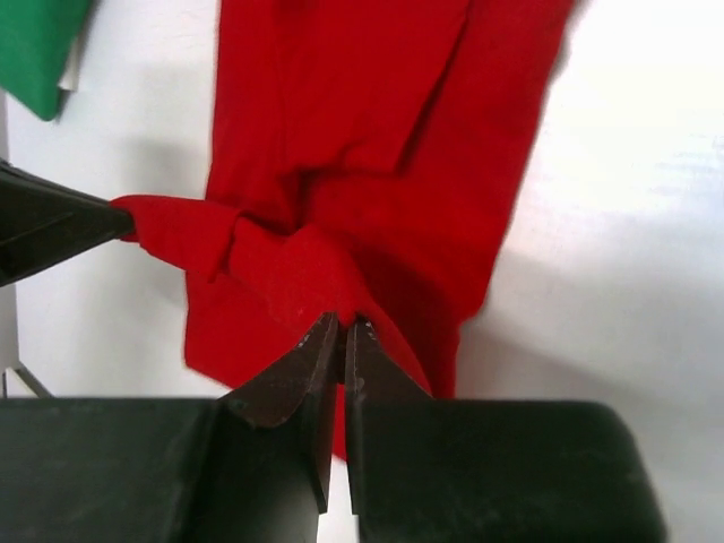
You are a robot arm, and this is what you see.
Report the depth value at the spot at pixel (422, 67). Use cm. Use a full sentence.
Measured from the camera, the spot at pixel (422, 67) is 22.1 centimeters away.
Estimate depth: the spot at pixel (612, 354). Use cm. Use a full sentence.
The spot at pixel (612, 354) is at a depth of 19.5 centimeters.
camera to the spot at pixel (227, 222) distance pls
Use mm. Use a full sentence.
From the lens, the spot at pixel (227, 222) is about 260 millimeters away.
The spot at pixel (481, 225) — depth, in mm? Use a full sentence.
The distance between the lens and the spot at pixel (481, 225) is 221 millimeters.
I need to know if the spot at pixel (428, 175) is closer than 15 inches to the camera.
yes
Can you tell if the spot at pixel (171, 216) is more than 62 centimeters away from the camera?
no
